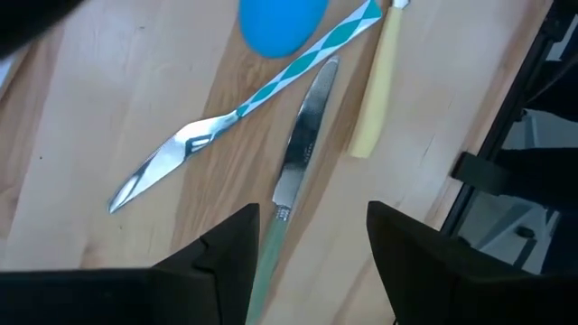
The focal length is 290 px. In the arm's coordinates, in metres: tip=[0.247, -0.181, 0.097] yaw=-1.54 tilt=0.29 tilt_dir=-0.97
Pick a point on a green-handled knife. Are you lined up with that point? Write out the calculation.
Green-handled knife: at (293, 171)
Going straight down, the gripper lands at: (267, 162)
Error right in the image ~ 0.021 m
Error up in the image ~ -0.009 m
Image right, in the arm's axes = (cos(yaw), sin(yaw)) = (cos(-1.54), sin(-1.54)) = (0.031, -1.000)
Image up, in the arm's axes = (-sin(yaw), cos(yaw)) = (1.000, 0.031)
Move = error right * image right + error up * image up = 0.021 * (0.031, -1.000) + (-0.009) * (1.000, 0.031) = (-0.008, -0.021) m
Target = tip + move = (0.247, -0.181) + (-0.008, -0.021) = (0.239, -0.202) m
Distance to move = sqrt((-0.008)**2 + (-0.021)**2) = 0.022 m
Lined up (within 0.02 m)? 0.022 >= 0.02, so no
